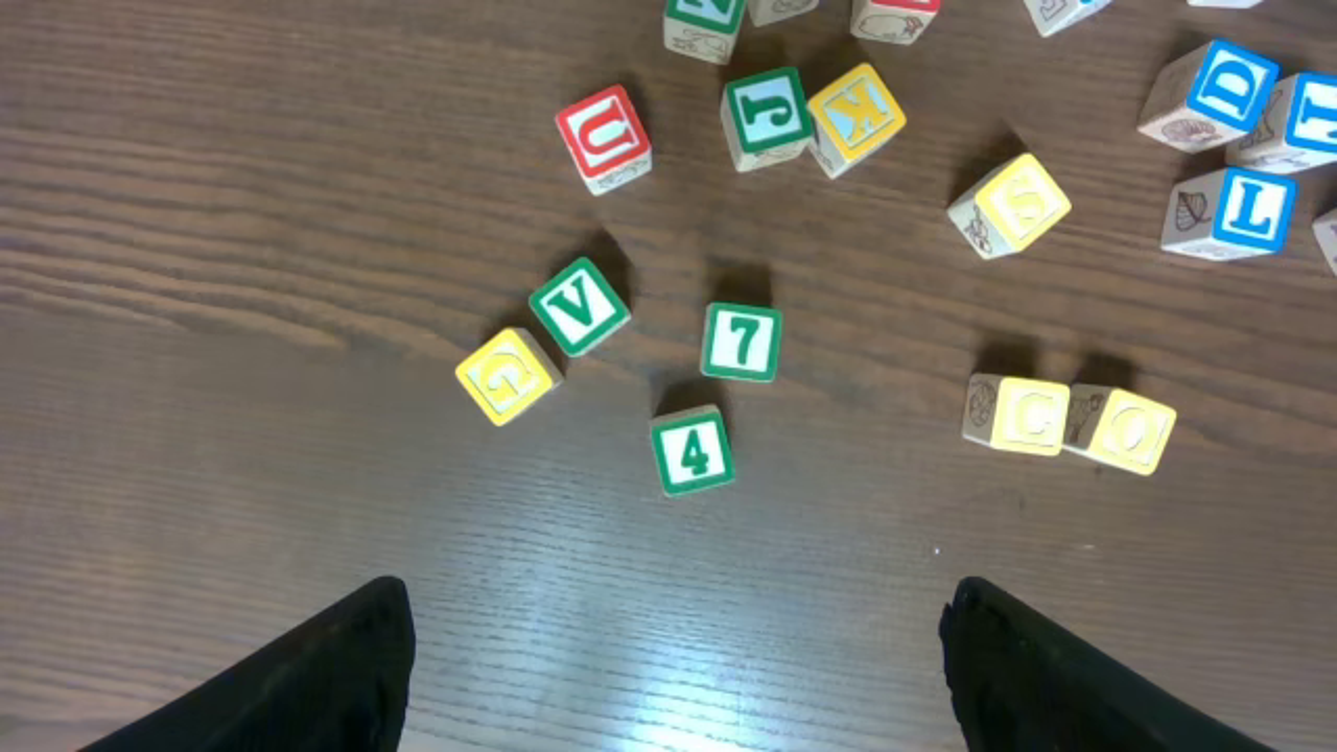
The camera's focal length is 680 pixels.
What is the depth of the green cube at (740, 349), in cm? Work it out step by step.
True span ≈ 3.0 cm
Edge pixels: (737, 380), (746, 305)
Apparent span = √((746 − 737)² + (380 − 305)²) = 76 px
Depth = focal length × true span ÷ apparent span = 680 × 3.0 ÷ 76 = 26.8 cm
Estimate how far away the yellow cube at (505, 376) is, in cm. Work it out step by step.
True span ≈ 3.3 cm
Edge pixels: (476, 400), (540, 349)
Apparent span = √((540 − 476)² + (400 − 349)²) = 82 px
Depth = focal length × true span ÷ apparent span = 680 × 3.3 ÷ 82 = 27.4 cm
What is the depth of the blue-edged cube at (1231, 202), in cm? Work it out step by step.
True span ≈ 3.7 cm
Edge pixels: (1220, 260), (1238, 170)
Apparent span = √((1238 − 1220)² + (260 − 170)²) = 92 px
Depth = focal length × true span ÷ apparent span = 680 × 3.7 ÷ 92 = 27.3 cm
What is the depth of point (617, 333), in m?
0.306
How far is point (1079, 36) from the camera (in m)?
0.301
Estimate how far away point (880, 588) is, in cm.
31.3
